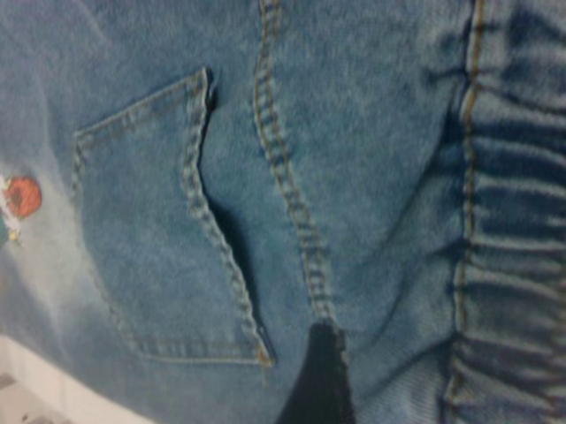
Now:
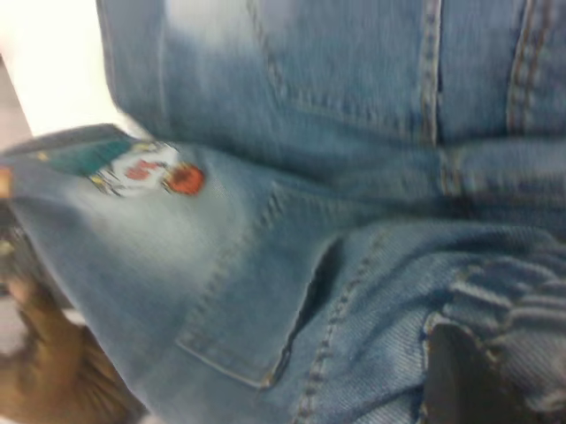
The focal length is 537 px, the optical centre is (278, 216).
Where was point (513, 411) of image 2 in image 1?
on the gripper
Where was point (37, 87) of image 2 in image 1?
out of view
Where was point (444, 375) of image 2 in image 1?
on the gripper
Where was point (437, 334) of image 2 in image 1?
on the gripper
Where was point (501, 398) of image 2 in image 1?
on the gripper
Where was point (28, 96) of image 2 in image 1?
out of view
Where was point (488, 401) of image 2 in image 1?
on the gripper
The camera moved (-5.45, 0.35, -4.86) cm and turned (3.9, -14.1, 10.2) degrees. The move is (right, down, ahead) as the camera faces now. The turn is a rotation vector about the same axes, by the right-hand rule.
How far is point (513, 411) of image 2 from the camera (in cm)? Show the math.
In image 1: it moves with the camera, so can't triangulate
Depth ≈ 8.8 cm
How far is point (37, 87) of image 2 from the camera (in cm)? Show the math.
In image 1: out of view, so can't triangulate
Depth ≈ 71.9 cm
